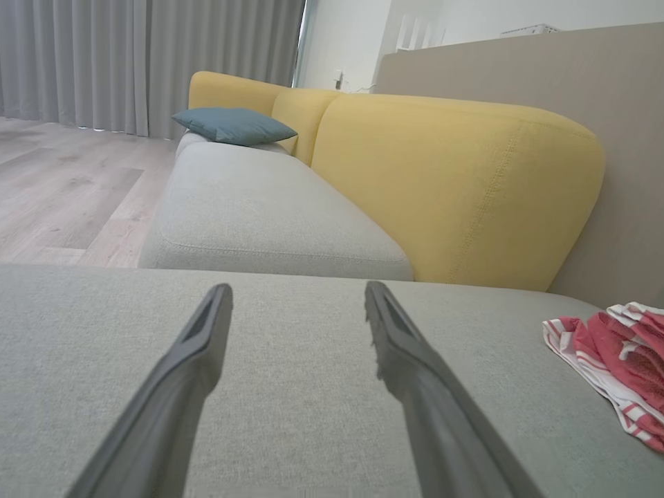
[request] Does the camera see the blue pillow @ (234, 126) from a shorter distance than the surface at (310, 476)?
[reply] no
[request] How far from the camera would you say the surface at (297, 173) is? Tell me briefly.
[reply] 48.8 in.
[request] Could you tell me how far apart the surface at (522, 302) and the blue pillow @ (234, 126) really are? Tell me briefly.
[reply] roughly 56.6 in
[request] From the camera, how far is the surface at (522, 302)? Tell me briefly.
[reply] Approximately 23.0 in.
